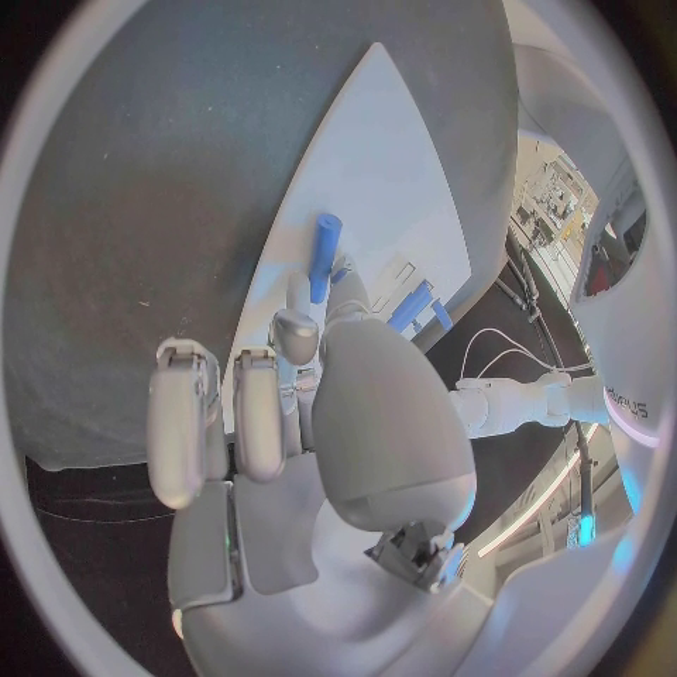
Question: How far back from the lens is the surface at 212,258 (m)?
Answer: I'd say 0.088m.

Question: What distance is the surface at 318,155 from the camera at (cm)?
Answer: It's roughly 7.4cm from the lens.

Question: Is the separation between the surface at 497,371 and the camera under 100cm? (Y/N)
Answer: Y

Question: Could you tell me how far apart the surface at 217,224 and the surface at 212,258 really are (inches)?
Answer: I get 0.7in.

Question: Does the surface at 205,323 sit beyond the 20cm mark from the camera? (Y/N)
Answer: N

